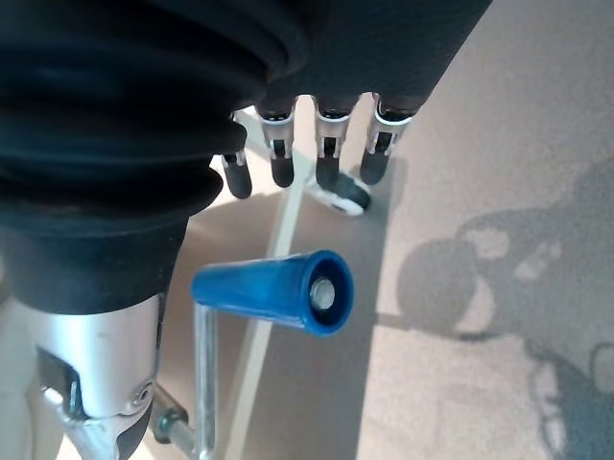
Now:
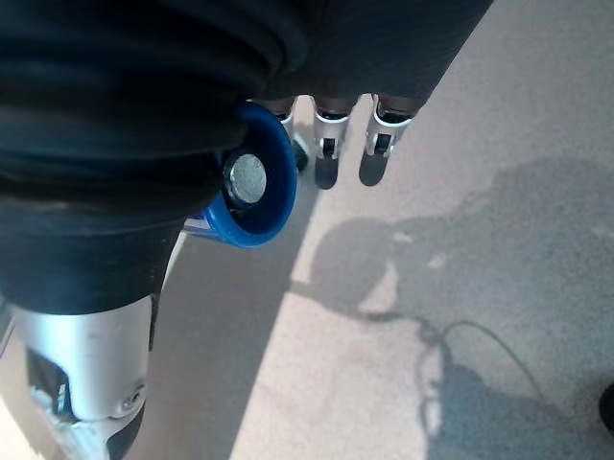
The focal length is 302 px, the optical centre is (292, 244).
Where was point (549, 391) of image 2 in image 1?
out of view
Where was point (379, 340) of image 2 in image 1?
[480, 364]
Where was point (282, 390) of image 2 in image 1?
[390, 422]
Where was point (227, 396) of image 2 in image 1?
[338, 431]
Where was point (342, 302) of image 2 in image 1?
[433, 329]
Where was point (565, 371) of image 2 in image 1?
out of view
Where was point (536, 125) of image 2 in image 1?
[601, 119]
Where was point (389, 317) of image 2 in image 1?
[488, 338]
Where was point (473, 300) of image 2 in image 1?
[575, 311]
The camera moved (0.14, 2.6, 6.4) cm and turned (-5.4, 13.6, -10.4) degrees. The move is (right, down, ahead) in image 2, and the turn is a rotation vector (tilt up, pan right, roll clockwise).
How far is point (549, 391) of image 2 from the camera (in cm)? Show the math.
Same point in image 1: out of view, so can't triangulate
Depth ≈ 35.4 cm
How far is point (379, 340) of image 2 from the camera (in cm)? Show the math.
Same point in image 1: (480, 364)
Lens distortion: small
Corrected for the turn = (480, 364) rotated by (5.4, -13.6, 10.4) degrees = (370, 344)
Disparity in x = 370 − 379 = -9 px, too small to triangulate
Depth ≈ 45.6 cm
